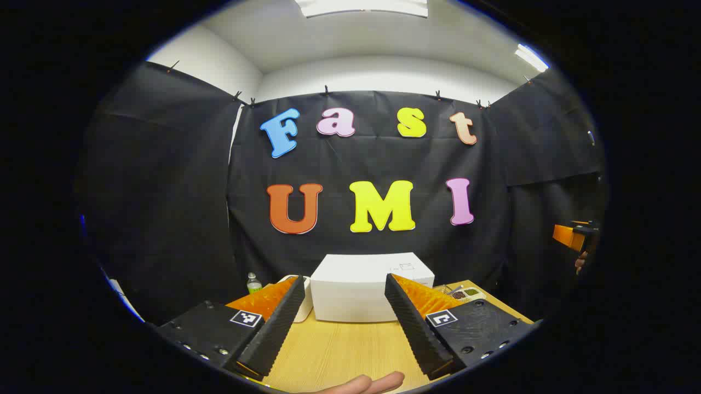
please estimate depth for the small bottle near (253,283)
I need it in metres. 0.518
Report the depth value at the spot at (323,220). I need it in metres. 0.895
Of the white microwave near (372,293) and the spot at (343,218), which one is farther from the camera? spot at (343,218)
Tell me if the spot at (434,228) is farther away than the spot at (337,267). Yes.
